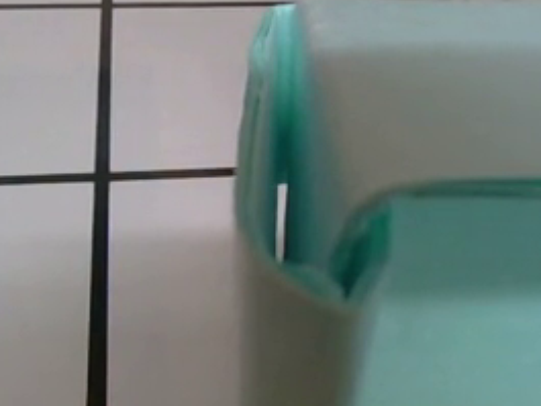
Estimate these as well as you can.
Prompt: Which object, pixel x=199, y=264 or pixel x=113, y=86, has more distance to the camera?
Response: pixel x=113, y=86

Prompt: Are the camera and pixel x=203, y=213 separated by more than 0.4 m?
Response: no

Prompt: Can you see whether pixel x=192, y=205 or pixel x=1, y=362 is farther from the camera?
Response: pixel x=192, y=205

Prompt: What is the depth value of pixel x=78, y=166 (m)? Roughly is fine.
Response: about 0.22 m

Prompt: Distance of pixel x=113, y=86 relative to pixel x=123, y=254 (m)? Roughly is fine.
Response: about 0.08 m

